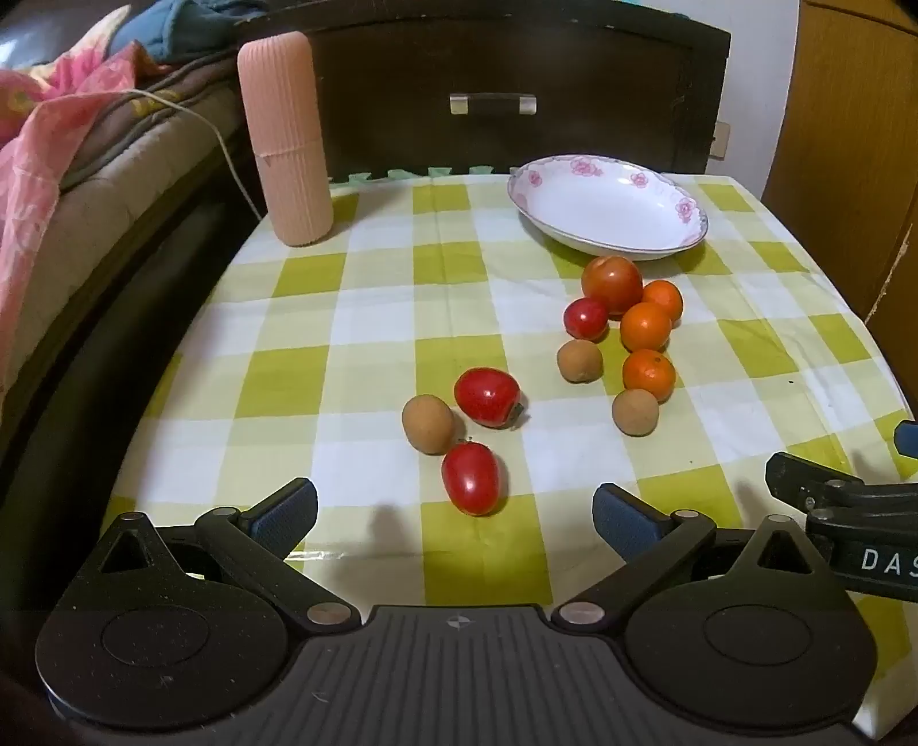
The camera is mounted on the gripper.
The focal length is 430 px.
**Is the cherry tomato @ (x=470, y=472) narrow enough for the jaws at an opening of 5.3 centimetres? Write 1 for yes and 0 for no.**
1

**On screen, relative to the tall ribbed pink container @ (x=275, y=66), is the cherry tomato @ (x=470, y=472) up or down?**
down

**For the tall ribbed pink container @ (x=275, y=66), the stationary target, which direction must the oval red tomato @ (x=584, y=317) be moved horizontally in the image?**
left

